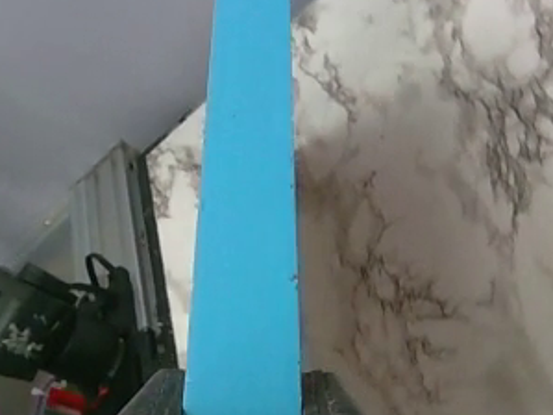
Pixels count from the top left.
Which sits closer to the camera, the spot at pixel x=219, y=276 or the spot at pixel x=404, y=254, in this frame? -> The spot at pixel x=219, y=276
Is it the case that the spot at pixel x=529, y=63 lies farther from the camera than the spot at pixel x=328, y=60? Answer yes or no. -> No
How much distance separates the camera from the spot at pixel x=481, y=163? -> 49.3 centimeters
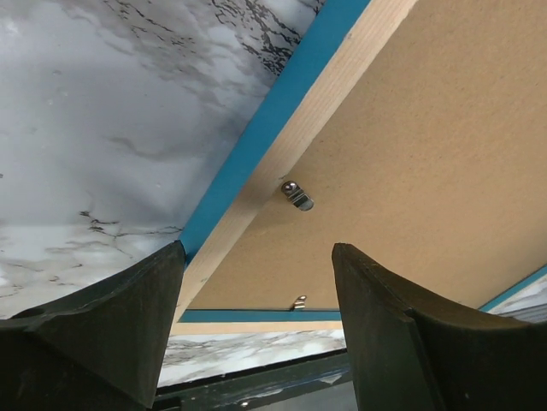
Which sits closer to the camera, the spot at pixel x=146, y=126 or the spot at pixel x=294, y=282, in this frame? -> The spot at pixel x=146, y=126
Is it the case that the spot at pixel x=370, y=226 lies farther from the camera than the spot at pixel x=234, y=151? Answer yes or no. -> Yes
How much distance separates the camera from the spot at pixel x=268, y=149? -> 12.3 centimeters
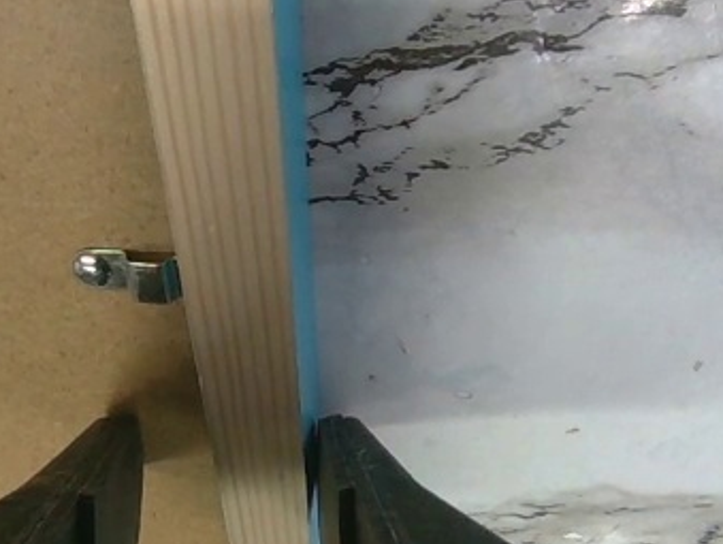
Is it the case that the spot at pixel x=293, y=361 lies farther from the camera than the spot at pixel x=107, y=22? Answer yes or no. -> Yes
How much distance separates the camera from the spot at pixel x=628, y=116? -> 11.5 centimeters
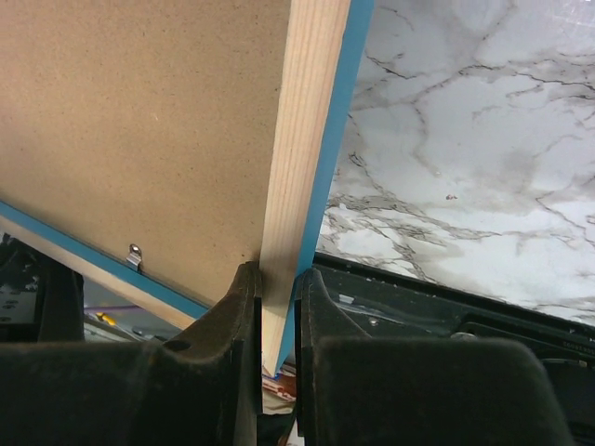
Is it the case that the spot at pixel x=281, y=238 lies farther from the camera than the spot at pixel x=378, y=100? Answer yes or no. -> No
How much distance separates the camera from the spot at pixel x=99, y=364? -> 4.1 centimeters
